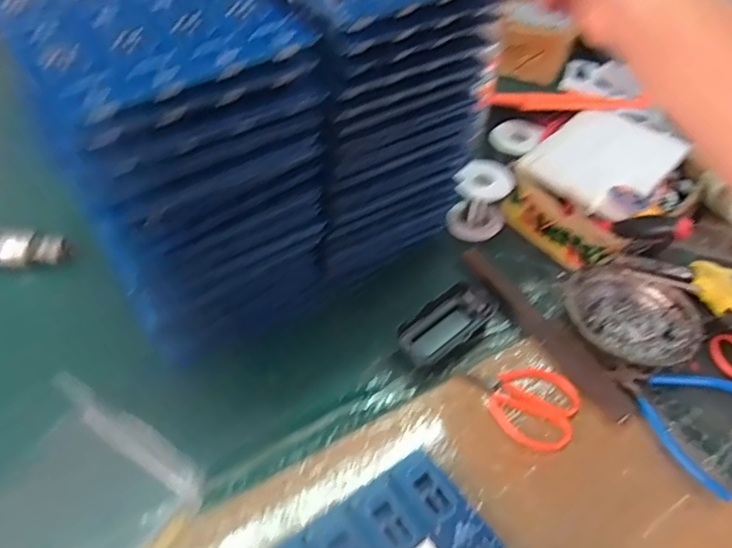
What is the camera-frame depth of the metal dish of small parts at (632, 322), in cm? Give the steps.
Opposite edges: (560, 282), (700, 347)
Physical size across the view: about 15.6 cm
Apparent size = sqrt((700 - 560)^2 + (347 - 282)^2) = 154 px
Focal length: about 560 px
Distance = focal length * physical size / apparent size = 560 * 15.6 / 154 = 56.7 cm
